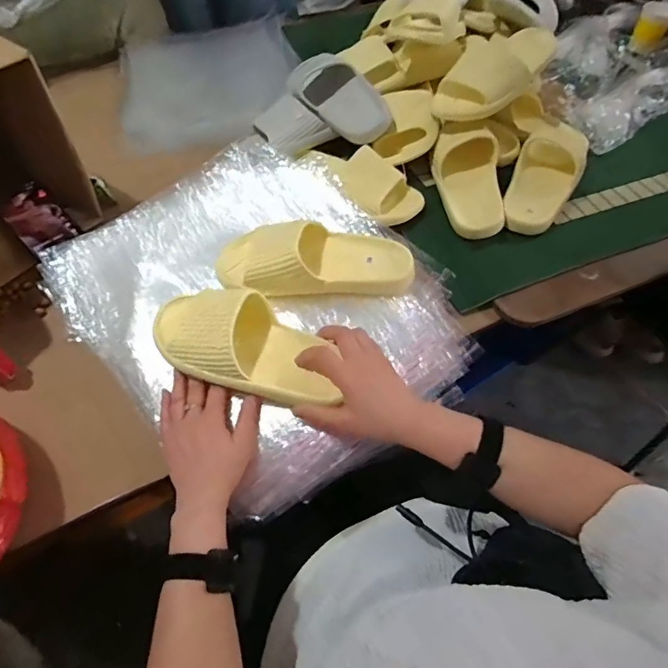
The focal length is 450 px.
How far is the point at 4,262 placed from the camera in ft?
2.099

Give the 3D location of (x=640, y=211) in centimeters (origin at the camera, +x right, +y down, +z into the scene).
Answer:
(53.5, -21.3, 78.3)

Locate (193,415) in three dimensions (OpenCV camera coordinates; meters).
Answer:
(-0.156, 0.090, 0.498)

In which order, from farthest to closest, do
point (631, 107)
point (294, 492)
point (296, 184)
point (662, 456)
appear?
1. point (662, 456)
2. point (631, 107)
3. point (296, 184)
4. point (294, 492)

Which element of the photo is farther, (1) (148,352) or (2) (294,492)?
(1) (148,352)

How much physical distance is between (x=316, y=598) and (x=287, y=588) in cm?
4.0

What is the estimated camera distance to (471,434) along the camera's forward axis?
1.499 feet

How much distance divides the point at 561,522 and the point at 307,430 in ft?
0.872

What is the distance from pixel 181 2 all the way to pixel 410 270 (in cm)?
115.3

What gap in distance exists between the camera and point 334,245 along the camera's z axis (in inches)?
24.10

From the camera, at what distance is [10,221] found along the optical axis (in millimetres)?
662

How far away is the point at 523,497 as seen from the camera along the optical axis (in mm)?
438

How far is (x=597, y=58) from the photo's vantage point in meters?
1.058

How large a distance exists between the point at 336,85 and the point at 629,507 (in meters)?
0.771

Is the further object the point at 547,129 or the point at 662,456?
the point at 662,456

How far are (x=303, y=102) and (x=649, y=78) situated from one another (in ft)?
2.652

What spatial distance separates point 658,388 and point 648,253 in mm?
978

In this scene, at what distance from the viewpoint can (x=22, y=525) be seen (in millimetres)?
475

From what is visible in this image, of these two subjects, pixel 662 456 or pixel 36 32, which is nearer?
pixel 36 32

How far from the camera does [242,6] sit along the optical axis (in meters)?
1.130

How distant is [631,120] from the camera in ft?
3.054

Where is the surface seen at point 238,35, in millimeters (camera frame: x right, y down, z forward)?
(-220, -686, 1031)

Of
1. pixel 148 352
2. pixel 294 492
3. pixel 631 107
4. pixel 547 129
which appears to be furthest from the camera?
pixel 631 107
